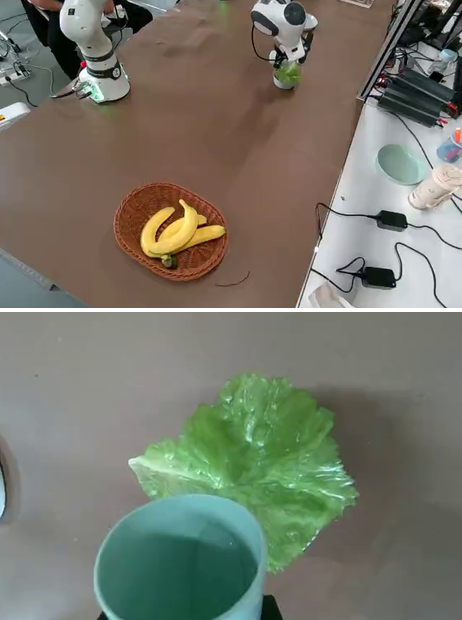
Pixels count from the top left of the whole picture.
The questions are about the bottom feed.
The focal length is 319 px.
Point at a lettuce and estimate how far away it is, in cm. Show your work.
Position in the image: (269, 450)
Opposite edges: (201, 405), (310, 542)
Span in the image = sqrt((310 - 201)^2 + (542 - 405)^2) = 175 px
True span: about 11.3 cm
Distance = focal length * true span / span in the image = 319 * 11.3 / 175 = 20.6 cm
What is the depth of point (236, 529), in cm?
14.0
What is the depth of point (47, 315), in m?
0.371
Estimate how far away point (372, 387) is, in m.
0.208
